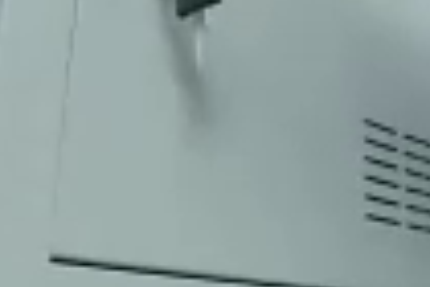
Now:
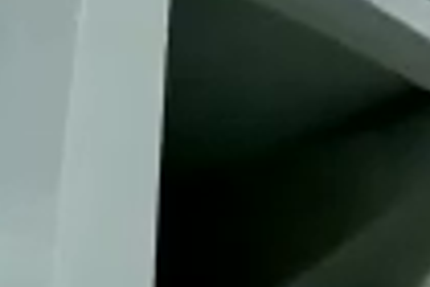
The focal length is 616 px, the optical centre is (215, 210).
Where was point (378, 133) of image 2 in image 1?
out of view
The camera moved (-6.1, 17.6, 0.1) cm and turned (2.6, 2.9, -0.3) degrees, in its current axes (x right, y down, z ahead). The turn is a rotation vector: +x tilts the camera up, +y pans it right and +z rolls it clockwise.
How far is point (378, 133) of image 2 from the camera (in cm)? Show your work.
Same point in image 1: out of view, so can't triangulate
Depth by eye ≈ 45.9 cm
